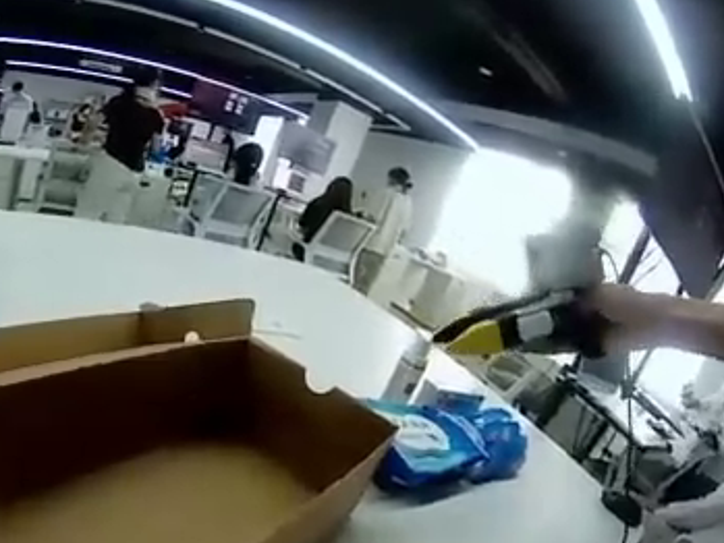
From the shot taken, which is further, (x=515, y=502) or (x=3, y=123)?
(x=3, y=123)

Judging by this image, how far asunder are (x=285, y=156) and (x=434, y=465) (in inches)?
137.37

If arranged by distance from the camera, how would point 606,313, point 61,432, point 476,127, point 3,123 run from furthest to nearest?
point 476,127, point 3,123, point 606,313, point 61,432

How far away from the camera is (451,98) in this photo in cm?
453.8

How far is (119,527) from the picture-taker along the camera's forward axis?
20.3 cm

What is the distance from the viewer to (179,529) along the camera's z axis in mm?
225

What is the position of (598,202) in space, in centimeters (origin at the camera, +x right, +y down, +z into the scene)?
(247.6, -89.0, 413.0)

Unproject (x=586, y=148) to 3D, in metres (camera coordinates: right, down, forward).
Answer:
(2.166, -1.330, 3.770)

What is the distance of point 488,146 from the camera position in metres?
5.026

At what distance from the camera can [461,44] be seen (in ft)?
11.699

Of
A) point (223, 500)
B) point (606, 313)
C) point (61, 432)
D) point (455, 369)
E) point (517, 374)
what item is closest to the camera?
point (61, 432)

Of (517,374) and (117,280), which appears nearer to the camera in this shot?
(117,280)

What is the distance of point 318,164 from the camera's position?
148.75 inches

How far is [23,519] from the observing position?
169 millimetres

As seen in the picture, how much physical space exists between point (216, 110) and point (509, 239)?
10.684 ft

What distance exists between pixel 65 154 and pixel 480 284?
3993mm

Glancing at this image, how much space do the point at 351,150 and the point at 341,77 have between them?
1.148 metres

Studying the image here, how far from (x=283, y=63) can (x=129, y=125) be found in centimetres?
309.8

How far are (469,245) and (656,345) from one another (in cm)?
474.6

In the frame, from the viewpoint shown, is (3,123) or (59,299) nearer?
(59,299)

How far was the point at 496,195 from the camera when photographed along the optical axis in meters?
4.909

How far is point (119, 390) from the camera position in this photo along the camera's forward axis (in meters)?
0.258

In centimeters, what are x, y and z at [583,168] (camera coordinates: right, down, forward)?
(238.2, -125.0, 424.0)
